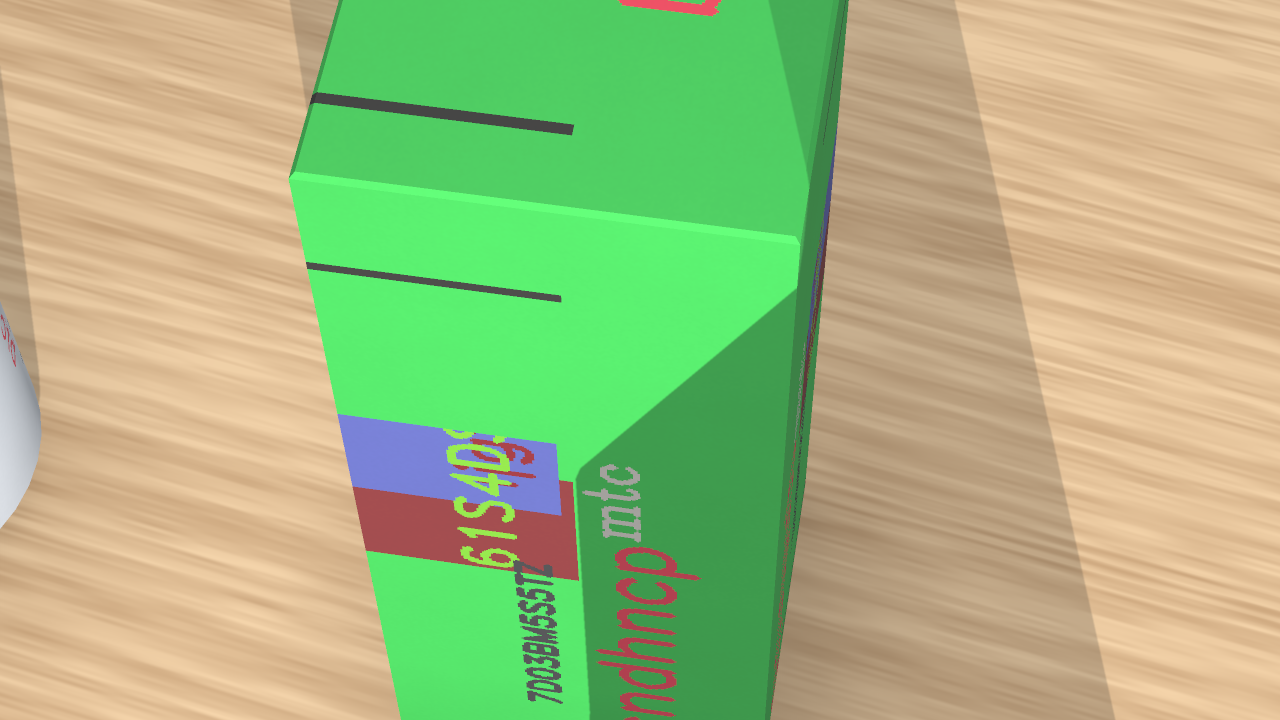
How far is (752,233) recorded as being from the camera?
363mm

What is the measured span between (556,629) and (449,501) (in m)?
0.05

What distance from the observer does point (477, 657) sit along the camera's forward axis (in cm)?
49.3

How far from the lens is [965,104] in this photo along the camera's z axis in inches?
24.20

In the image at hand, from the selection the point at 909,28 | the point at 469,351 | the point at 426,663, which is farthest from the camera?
the point at 909,28

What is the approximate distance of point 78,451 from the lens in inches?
22.41

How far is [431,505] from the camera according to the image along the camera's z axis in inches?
17.52

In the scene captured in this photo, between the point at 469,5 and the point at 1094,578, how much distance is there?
0.741 ft

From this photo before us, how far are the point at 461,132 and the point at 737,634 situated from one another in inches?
5.16

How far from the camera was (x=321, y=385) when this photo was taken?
22.72 inches

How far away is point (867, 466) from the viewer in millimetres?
565

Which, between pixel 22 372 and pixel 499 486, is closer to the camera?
pixel 499 486

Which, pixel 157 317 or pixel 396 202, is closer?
pixel 396 202

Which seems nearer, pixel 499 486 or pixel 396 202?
pixel 396 202

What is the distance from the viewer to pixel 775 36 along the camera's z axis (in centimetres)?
38.0

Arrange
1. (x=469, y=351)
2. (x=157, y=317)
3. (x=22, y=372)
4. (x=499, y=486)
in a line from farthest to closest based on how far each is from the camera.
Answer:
(x=157, y=317)
(x=22, y=372)
(x=499, y=486)
(x=469, y=351)

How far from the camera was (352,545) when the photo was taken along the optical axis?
1.827 ft

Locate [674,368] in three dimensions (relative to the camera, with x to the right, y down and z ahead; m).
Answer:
(0.005, 0.001, 0.395)

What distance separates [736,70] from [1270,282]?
247 mm

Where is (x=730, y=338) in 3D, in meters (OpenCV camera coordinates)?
(0.013, -0.003, 0.386)

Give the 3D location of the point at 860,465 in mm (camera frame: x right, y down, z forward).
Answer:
(46, 22, 566)

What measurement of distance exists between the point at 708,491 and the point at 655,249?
0.07 metres

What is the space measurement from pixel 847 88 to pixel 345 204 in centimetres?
26.4
